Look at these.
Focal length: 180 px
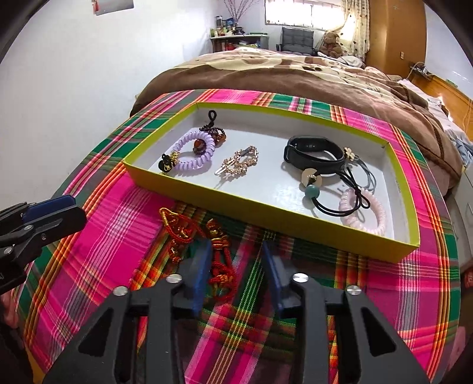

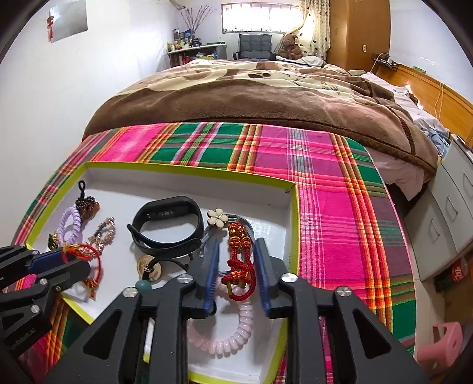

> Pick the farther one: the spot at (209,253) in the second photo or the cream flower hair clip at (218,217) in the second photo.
the cream flower hair clip at (218,217) in the second photo
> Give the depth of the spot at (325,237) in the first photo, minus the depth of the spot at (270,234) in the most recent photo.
-3.3 cm
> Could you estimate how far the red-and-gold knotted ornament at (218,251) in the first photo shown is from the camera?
13.0 cm
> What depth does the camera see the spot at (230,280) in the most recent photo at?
10.6 cm
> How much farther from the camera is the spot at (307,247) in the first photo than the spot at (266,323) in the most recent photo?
2.7 cm
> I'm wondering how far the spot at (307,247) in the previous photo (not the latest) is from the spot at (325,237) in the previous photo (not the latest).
1.8 cm
